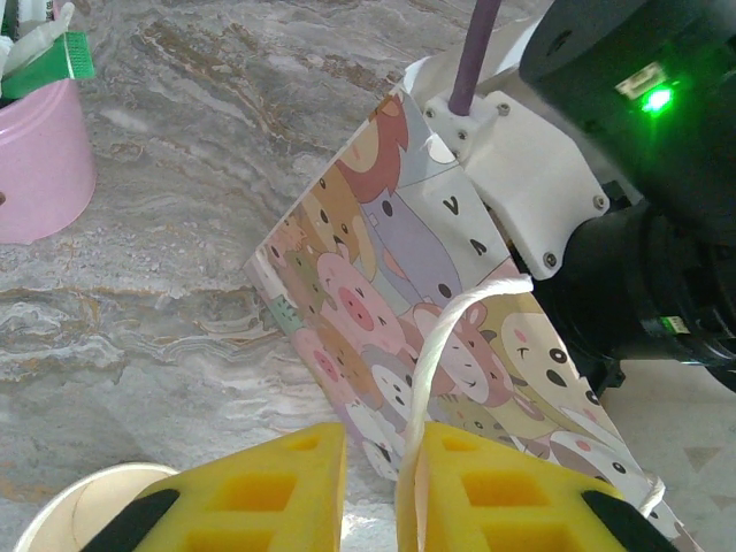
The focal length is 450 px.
(1) What's the range from the camera to the surface at (340, 137)?
A: 436 millimeters
B: 903 millimeters
Solution: A: 436 millimeters
(2) I'd like to know which is nearer the camera: the surface at (446, 176) or the surface at (293, 262).
A: the surface at (446, 176)
B: the surface at (293, 262)
Solution: A: the surface at (446, 176)
(3) Need the closer of the surface at (566, 205) and the surface at (672, 309) to the camera.
A: the surface at (672, 309)
B: the surface at (566, 205)
Solution: A: the surface at (672, 309)
(4) Could you estimate how far the surface at (299, 47) is from the camera?
A: 436 millimeters
B: 228 millimeters
Solution: A: 436 millimeters
(5) How far from the camera would you say the surface at (581, 182) is?
A: 369 millimeters
B: 183 millimeters
Solution: B: 183 millimeters
